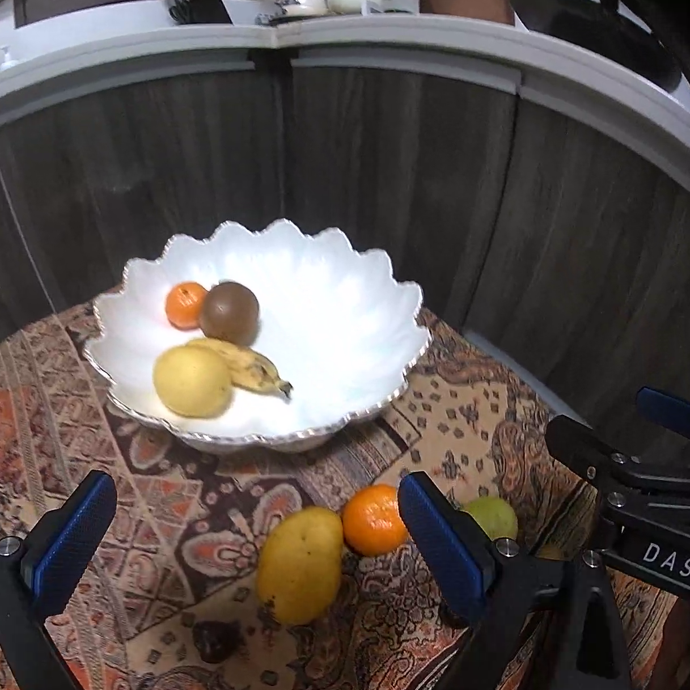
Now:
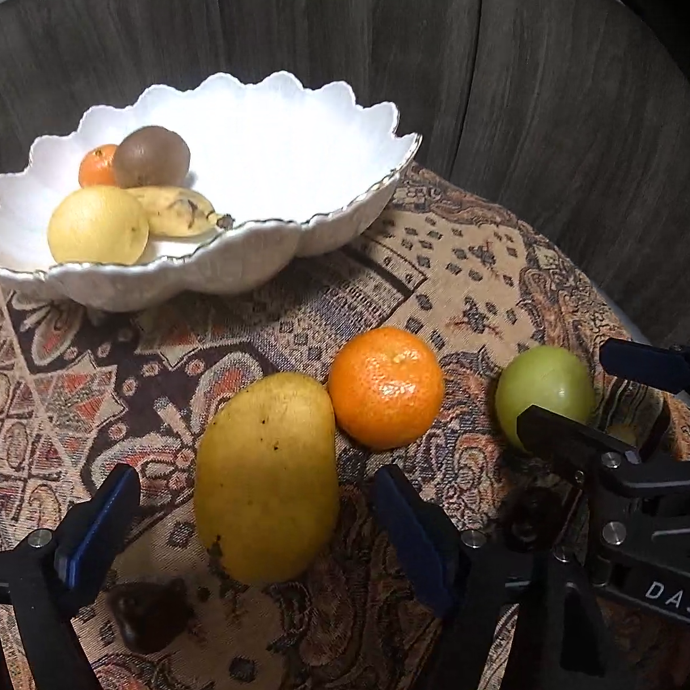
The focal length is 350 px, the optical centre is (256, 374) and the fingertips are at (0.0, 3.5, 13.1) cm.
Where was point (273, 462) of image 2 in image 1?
[306, 560]
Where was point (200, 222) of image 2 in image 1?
[268, 384]
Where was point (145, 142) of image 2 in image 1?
[229, 301]
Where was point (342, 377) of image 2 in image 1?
[350, 515]
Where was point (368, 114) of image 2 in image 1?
[399, 292]
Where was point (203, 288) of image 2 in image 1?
[271, 448]
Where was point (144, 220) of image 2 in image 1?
[228, 377]
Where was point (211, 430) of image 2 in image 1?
[271, 538]
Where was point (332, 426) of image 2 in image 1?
[341, 541]
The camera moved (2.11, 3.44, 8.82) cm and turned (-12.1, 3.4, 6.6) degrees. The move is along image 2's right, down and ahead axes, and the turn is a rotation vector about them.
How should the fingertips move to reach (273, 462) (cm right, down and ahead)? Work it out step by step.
Same point in image 1: (306, 560)
Lens distortion: too large to triangulate
Depth ~ 10.2 cm
Right of the camera = (x - centre x) * depth / focal length = (273 - 256) * 10.2 / 350 = 0.5 cm
Down from the camera = (y - centre y) * depth / focal length = (462 - 374) * 10.2 / 350 = 2.6 cm
Offset = (right, down, depth) - fingertips = (0.5, 2.6, 10.2) - (0.0, 3.5, 13.1) = (0.5, -0.9, -2.9) cm
Is that point where the fingertips would close? maybe
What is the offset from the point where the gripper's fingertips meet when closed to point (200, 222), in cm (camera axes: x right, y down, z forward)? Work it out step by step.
Same point in image 1: (268, 384)
Lens distortion: too large to triangulate
Depth ~ 17.8 cm
Right of the camera ~ -3.1 cm
Down from the camera ~ -8.3 cm
Offset = (right, down, depth) - fingertips = (-3.1, -8.3, 17.8) - (0.0, 3.5, 13.1) = (-3.1, -11.8, 4.7) cm
Is that point where the fingertips would close? no
